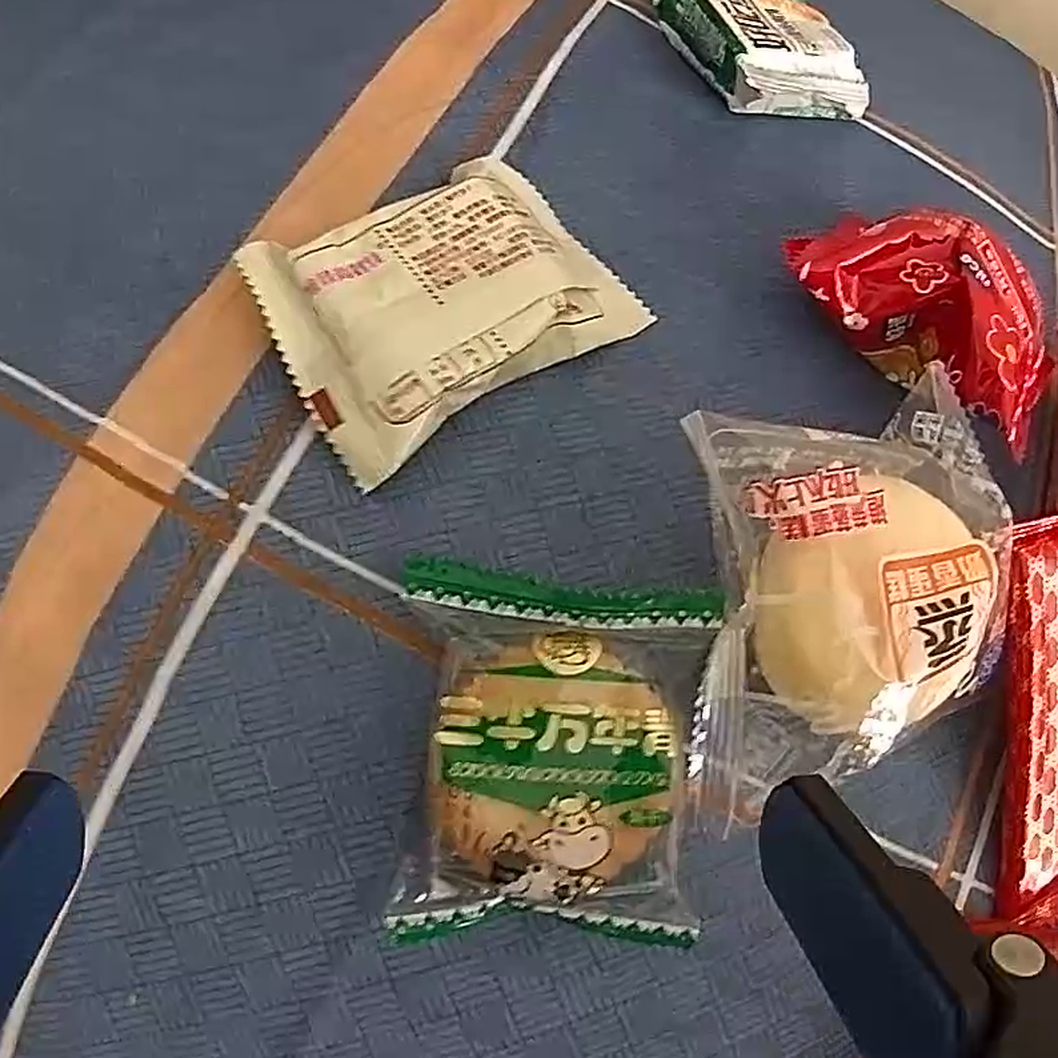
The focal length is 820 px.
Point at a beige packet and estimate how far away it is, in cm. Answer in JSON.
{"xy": [453, 292], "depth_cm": 17.7}
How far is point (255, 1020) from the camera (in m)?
0.147
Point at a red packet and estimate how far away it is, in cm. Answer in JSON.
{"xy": [920, 285], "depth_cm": 16.8}
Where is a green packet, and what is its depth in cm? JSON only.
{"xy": [556, 785], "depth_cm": 14.7}
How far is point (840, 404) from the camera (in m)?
0.194
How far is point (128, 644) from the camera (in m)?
0.168
